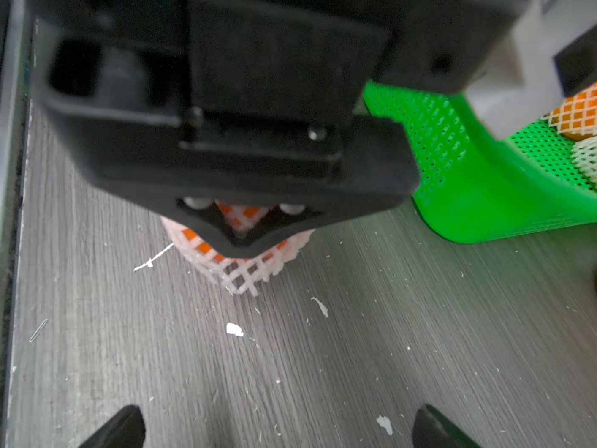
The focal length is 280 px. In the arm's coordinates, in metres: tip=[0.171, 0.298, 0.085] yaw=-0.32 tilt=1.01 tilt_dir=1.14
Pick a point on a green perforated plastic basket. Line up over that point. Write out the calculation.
Green perforated plastic basket: at (499, 189)
Where the gripper would land: (259, 424)
Gap right in the picture ≈ 0.129 m
Gap up in the picture ≈ 0.114 m
Picture right, in the arm's axes = (cos(yaw), sin(yaw)) = (cos(-0.32), sin(-0.32)) = (0.949, -0.315)
Picture up, in the arm's axes = (-sin(yaw), cos(yaw)) = (0.315, 0.949)
Move = gap right · picture right + gap up · picture up = 0.129 · (0.949, -0.315) + 0.114 · (0.315, 0.949) = (0.158, 0.068) m
New position = tip + move = (0.171, 0.298) + (0.158, 0.068) = (0.329, 0.366) m
Length of the move = √(0.158² + 0.068²) = 0.172 m
Lined up already (within 0.02 m)? 0.172 ≥ 0.02, so no
